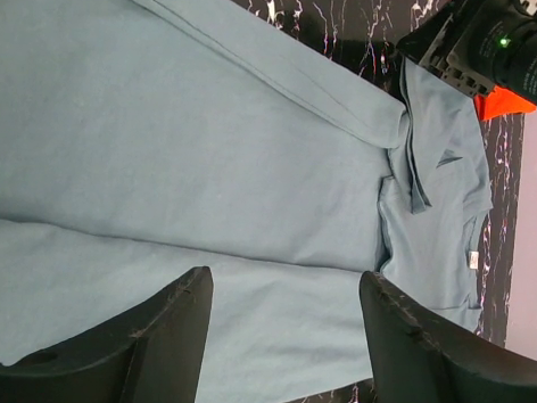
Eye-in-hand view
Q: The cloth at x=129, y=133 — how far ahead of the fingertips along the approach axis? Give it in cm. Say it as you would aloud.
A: fifteen centimetres
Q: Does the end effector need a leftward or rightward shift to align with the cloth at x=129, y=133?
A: left
